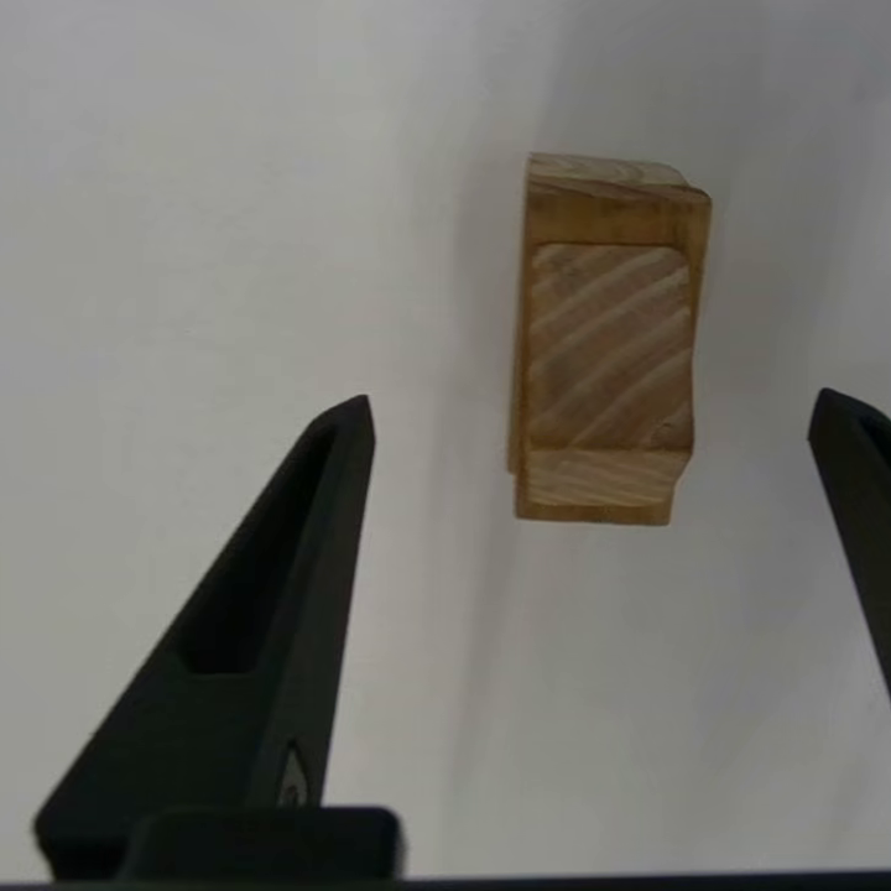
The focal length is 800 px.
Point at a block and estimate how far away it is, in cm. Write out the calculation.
Position in the image: (616, 214)
Endpoints: (518, 335), (692, 346)
Apparent size = sqrt((692 - 518)**2 + (346 - 335)**2) = 174 px
Physical size ~ 2.9 cm
Distance from the camera = focal length * physical size / apparent size = 800 * 2.9 / 174 = 13.3 cm
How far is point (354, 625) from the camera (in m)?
0.224
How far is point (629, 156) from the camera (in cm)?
16.3
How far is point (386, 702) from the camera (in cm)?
23.7
